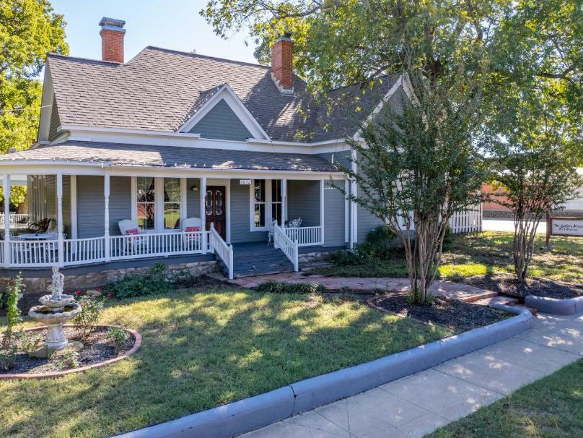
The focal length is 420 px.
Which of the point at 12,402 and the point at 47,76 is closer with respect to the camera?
the point at 12,402

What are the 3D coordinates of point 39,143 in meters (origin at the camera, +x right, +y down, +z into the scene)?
(-9.89, -2.95, 16.27)

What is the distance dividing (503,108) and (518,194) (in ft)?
12.0

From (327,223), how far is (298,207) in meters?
1.47

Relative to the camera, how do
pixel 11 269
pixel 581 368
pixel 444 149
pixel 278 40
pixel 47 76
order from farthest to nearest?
1. pixel 278 40
2. pixel 47 76
3. pixel 11 269
4. pixel 444 149
5. pixel 581 368

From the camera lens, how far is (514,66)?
1312cm

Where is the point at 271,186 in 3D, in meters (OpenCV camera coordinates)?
(-0.76, -1.21, 15.97)

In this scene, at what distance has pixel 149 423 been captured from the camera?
4.12m

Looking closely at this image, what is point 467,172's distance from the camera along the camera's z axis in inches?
317

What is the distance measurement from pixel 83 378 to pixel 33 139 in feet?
79.4

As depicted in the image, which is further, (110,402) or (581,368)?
(581,368)

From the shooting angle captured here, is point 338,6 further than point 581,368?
Yes

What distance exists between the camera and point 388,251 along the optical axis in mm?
15688

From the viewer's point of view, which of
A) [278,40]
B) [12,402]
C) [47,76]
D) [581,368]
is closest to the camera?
[12,402]

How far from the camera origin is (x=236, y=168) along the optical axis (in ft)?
42.4

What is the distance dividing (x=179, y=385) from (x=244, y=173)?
8.78 m

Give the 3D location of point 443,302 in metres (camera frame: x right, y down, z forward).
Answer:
(3.28, 1.80, 9.33)

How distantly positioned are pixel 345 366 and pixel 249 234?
9.95 meters

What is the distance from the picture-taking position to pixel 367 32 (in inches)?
529

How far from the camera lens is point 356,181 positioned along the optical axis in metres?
8.68

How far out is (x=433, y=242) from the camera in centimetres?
883

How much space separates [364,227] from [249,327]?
31.3ft

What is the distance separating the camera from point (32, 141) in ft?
81.2
